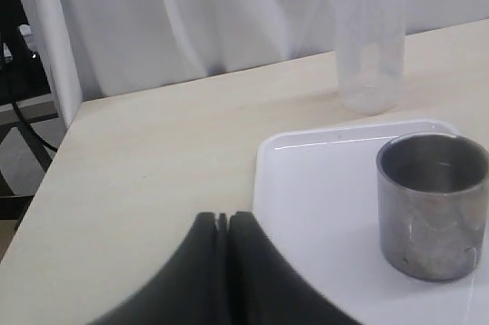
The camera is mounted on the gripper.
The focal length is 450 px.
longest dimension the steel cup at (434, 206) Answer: ~10.0 centimetres.
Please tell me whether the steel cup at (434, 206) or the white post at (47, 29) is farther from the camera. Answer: The white post.
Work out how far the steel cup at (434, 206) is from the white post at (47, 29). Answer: ~52.4 centimetres.
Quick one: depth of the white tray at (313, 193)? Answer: ~40.9 centimetres.
